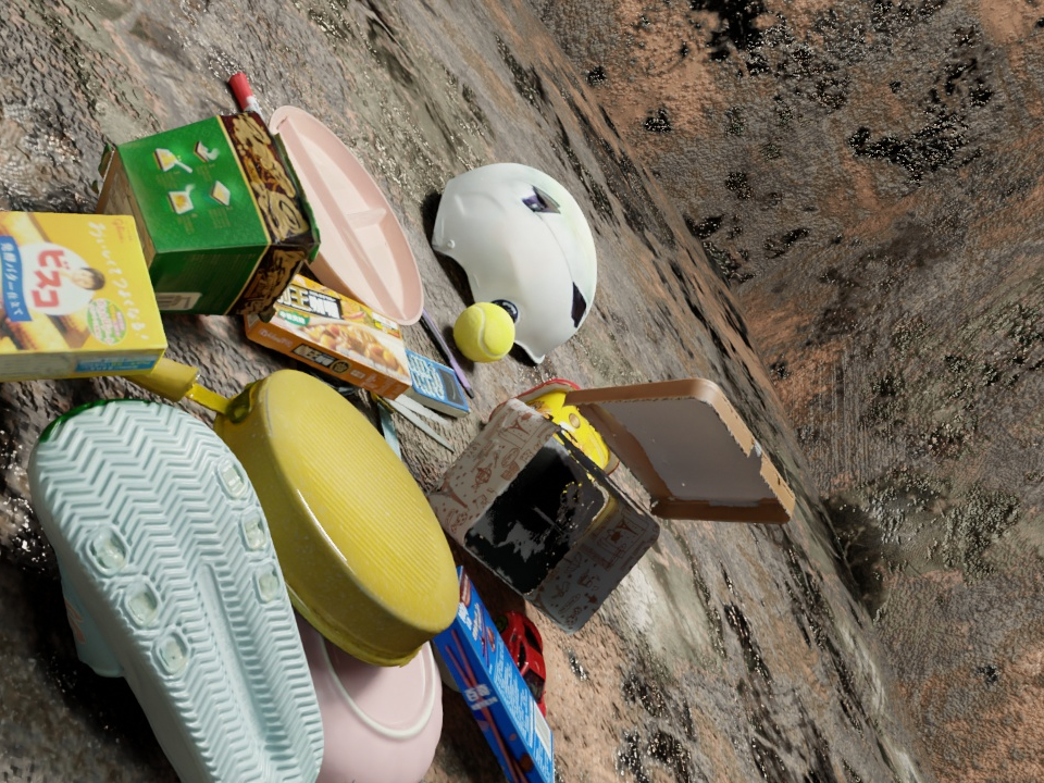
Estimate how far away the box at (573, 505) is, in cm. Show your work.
Opposite edges: (463, 550), (736, 409)
True size ≈ 25.7 cm
Size in pixels = sqrt((736 - 463)^2 + (550 - 409)^2) = 307 px
Focal length ≈ 1000 px
Depth = focal length * true size / size in pixels = 1000 * 25.7 / 307 = 83.7 cm
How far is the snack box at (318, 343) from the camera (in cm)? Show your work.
Opposite edges: (245, 316), (409, 388)
True size ≈ 14.4 cm
Size in pixels = sqrt((409 - 245)^2 + (388 - 316)^2) = 179 px
Depth = focal length * true size / size in pixels = 1000 * 14.4 / 179 = 80.4 cm
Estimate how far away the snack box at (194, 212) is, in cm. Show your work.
Opposite edges: (98, 212), (313, 213)
True size ≈ 14.1 cm
Size in pixels = sqrt((313 - 98)^2 + (213 - 212)^2) = 215 px
Depth = focal length * true size / size in pixels = 1000 * 14.1 / 215 = 65.6 cm
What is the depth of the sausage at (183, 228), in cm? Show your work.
Opposite edges: (183, 126), (196, 313)
True size ≈ 13.8 cm
Size in pixels = sqrt((196 - 183)^2 + (313 - 126)^2) = 187 px
Depth = focal length * true size / size in pixels = 1000 * 13.8 / 187 = 73.8 cm
